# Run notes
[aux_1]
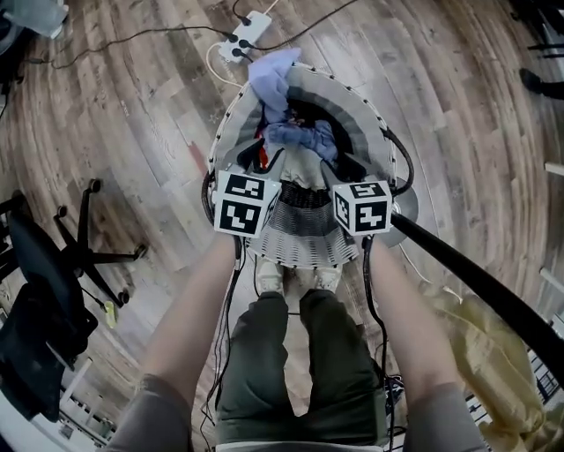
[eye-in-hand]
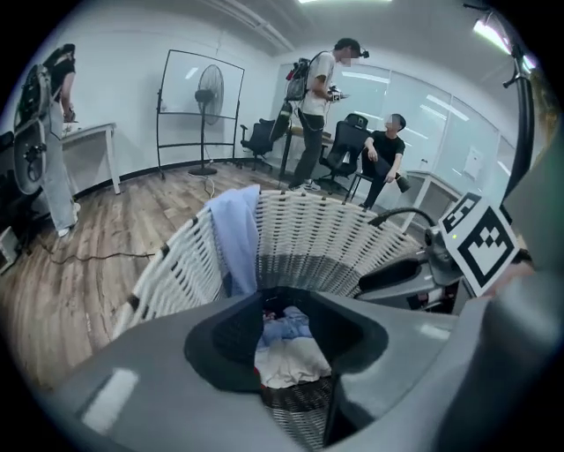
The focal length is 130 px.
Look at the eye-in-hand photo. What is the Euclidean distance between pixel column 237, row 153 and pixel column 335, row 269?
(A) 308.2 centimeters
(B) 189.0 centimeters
A
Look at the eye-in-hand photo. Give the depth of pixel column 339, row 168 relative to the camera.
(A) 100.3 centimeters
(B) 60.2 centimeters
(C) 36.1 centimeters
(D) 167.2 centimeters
D
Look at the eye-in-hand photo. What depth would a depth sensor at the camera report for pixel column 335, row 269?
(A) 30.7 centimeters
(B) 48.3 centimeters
A
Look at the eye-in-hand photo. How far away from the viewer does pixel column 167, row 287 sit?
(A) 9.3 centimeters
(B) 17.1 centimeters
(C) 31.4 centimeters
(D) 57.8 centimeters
A
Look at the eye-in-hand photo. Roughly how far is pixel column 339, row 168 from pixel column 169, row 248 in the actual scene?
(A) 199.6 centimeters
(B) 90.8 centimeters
A
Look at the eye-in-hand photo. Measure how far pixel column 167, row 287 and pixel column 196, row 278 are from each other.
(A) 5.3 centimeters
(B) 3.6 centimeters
A
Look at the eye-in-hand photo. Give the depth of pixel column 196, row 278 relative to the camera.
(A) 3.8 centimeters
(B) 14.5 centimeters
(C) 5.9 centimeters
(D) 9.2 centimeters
B
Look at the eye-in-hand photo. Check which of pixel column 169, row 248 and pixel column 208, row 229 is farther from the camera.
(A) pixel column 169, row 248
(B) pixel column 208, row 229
B
